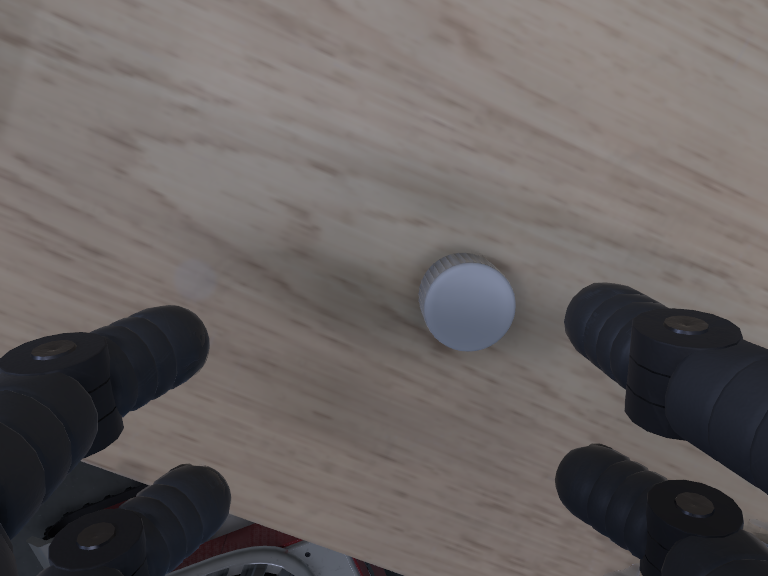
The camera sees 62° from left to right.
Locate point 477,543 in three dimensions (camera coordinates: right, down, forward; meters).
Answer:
(0.036, 0.098, 0.247)

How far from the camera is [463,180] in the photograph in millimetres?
216

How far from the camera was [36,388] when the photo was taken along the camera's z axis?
92mm

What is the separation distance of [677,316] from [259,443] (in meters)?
0.168

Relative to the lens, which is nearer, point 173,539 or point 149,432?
point 173,539

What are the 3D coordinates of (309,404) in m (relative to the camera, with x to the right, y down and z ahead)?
(-0.027, 0.042, 0.231)

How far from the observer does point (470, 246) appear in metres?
0.221

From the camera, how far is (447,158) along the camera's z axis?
21.4 cm

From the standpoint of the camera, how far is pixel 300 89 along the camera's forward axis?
207 mm

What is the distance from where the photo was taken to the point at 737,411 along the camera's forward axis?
0.281ft

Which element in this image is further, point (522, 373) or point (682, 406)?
point (522, 373)

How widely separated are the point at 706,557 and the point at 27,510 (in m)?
0.103

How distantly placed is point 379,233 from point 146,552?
0.128m

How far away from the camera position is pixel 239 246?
218 mm

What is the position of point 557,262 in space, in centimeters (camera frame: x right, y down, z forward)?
(6.0, -0.9, 22.3)

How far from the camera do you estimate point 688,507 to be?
0.381ft

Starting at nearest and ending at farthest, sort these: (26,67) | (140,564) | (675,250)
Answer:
(140,564)
(26,67)
(675,250)

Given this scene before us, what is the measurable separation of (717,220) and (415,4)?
0.413ft

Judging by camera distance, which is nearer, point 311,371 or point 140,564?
point 140,564

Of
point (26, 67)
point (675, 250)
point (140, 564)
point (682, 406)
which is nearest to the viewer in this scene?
point (682, 406)

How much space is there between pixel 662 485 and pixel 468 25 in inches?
5.85

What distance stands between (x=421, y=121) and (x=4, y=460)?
0.162m

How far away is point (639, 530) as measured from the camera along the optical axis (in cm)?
12.0
